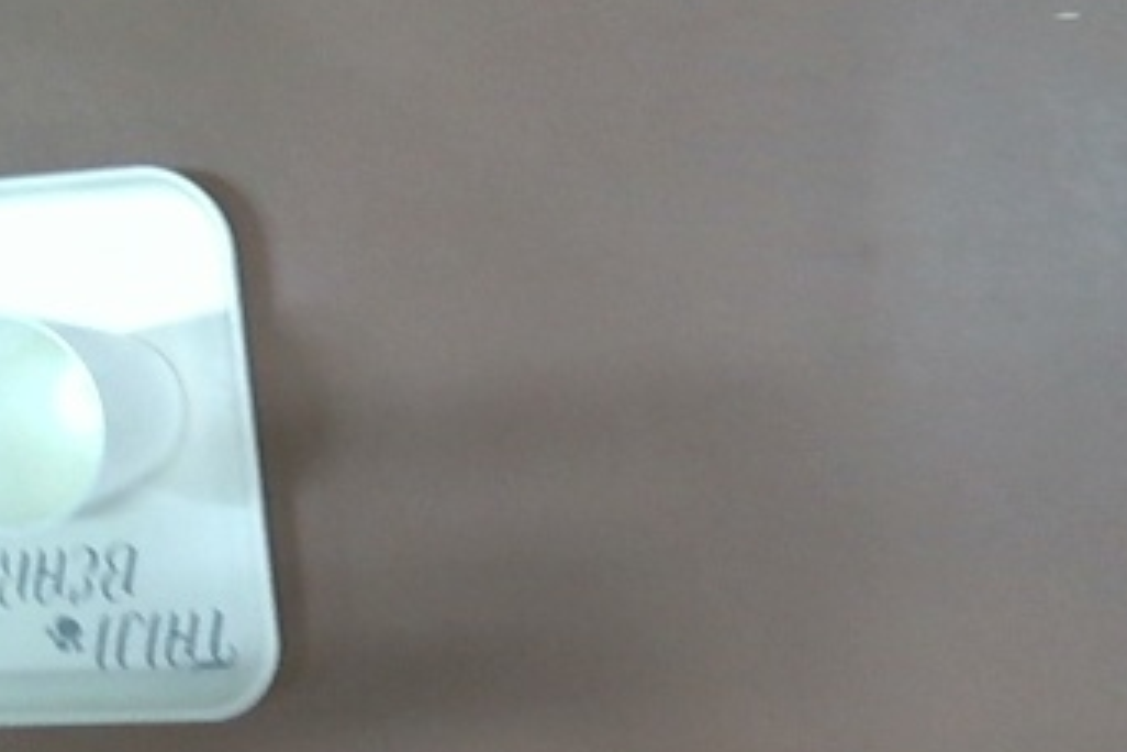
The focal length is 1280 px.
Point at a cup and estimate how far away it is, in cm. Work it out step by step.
Pixel: (34, 420)
Edges: (39, 321), (39, 526)
Apparent span = 526 − 321 = 205 px
Real span ≈ 7.0 cm
Distance = focal length × real span / apparent span = 1280 × 7.0 / 205 = 43.7 cm
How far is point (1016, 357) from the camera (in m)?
0.471
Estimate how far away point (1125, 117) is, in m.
0.452
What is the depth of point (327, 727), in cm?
52.8
